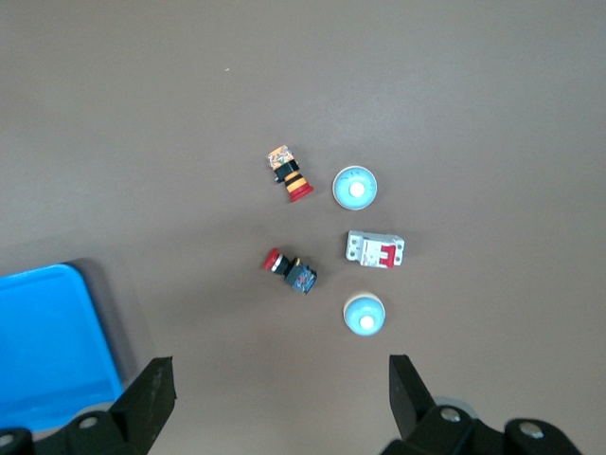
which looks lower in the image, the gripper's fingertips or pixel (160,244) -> The gripper's fingertips are lower in the image.
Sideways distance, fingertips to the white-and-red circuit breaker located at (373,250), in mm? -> 106 mm to the right to line up with the white-and-red circuit breaker located at (373,250).
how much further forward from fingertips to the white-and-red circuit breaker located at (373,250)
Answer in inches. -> Still 13.1 in.
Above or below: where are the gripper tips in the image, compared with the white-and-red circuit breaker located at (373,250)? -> The gripper tips appear below the white-and-red circuit breaker located at (373,250) in the image.
